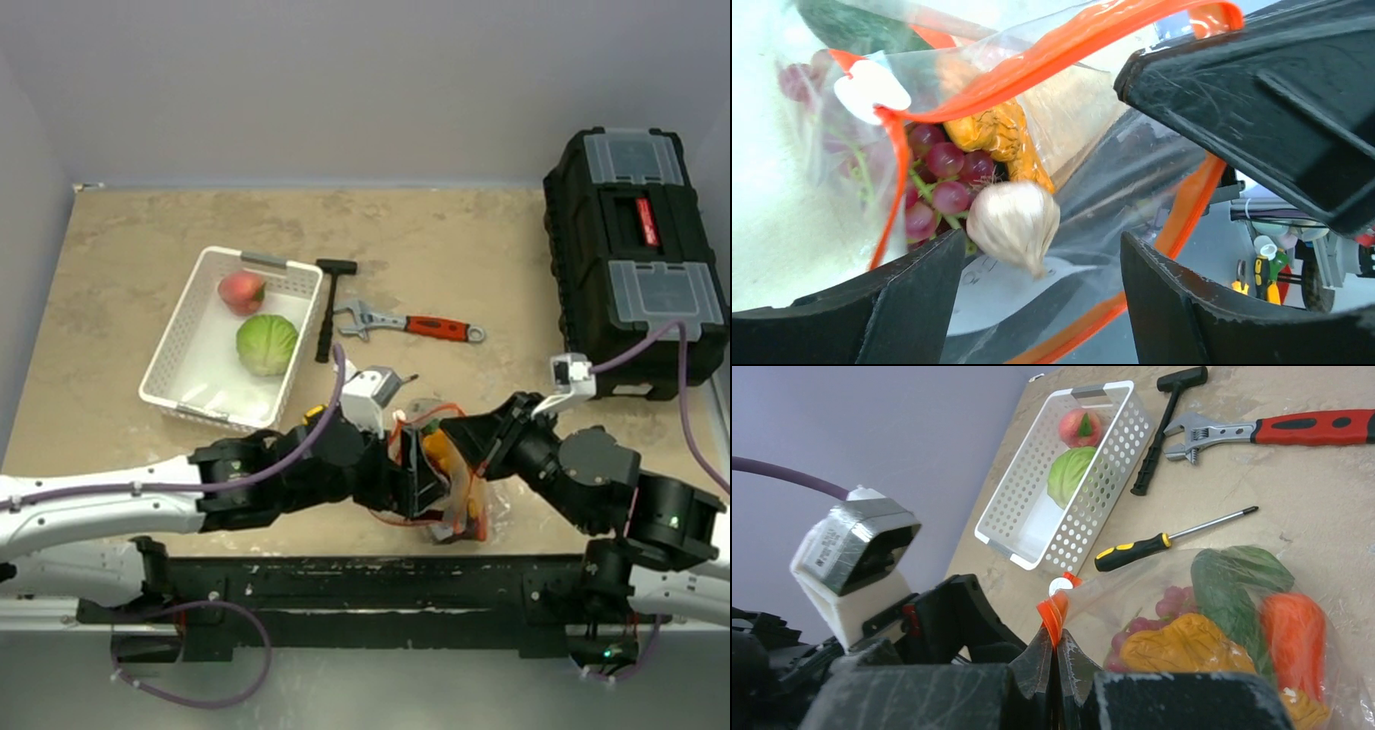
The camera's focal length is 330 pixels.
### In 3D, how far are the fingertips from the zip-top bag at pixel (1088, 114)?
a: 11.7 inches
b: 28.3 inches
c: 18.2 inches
a

